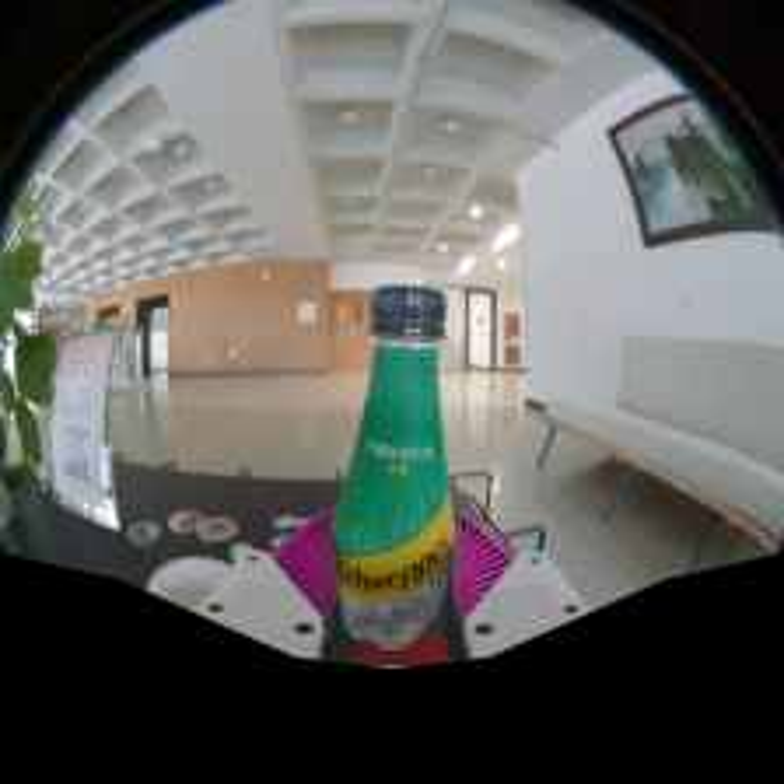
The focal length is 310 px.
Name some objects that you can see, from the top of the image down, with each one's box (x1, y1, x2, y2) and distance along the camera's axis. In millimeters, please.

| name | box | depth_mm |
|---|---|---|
| wooden door | [329, 290, 374, 371] | 7268 |
| white sign board | [298, 301, 315, 322] | 7001 |
| round colorful sticker | [168, 511, 203, 536] | 349 |
| round colorful sticker | [200, 518, 238, 542] | 354 |
| white bowl | [147, 556, 228, 609] | 166 |

